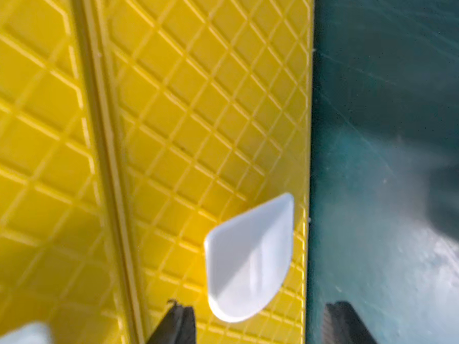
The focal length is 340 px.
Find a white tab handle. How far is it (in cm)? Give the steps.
Position in the image: (250, 257)
Edges: (249, 210), (249, 318)
Size in the image = 318 − 210 = 108 px
Physical size ≈ 3.3 cm
Depth = focal length × physical size / size in the image = 340 × 3.3 / 108 = 10.4 cm
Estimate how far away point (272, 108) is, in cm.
10.6
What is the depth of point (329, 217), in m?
0.133
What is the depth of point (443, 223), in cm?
10.0
